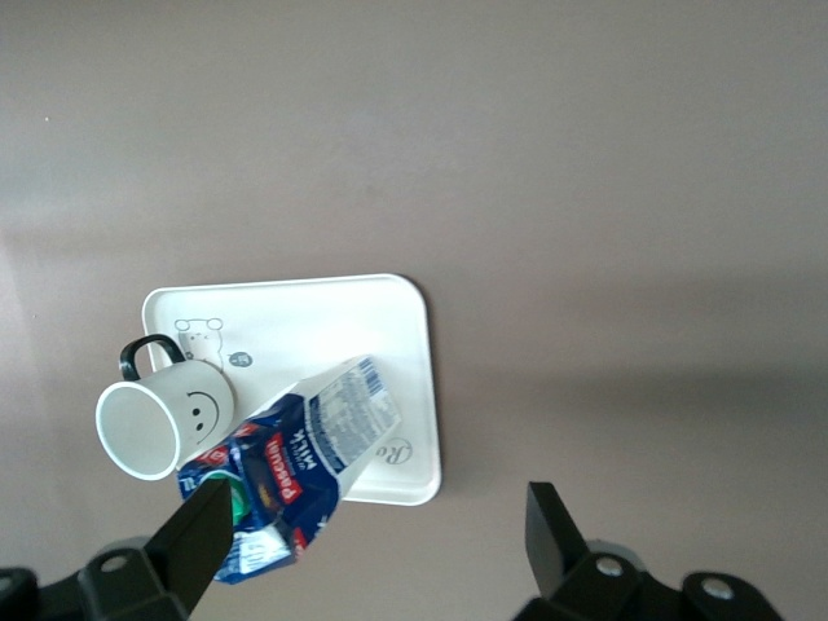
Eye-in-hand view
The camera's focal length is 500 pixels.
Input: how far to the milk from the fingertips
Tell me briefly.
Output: From the end effector fingertips to the milk it is 18.9 cm.
